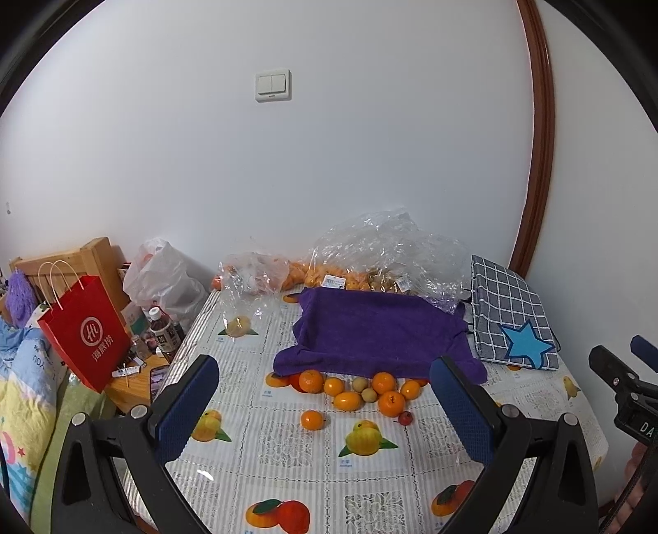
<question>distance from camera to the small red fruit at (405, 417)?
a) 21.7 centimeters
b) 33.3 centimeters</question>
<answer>b) 33.3 centimeters</answer>
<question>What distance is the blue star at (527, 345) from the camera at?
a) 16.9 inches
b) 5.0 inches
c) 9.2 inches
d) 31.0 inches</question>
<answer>a) 16.9 inches</answer>
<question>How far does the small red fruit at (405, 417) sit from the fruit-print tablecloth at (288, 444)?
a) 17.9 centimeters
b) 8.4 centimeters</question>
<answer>a) 17.9 centimeters</answer>
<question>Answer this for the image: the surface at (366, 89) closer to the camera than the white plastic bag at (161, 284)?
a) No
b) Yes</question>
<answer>b) Yes</answer>
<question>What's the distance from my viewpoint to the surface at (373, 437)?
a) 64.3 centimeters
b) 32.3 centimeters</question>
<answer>b) 32.3 centimeters</answer>
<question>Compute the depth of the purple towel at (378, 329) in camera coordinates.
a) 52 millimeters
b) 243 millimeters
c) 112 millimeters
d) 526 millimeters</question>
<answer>d) 526 millimeters</answer>
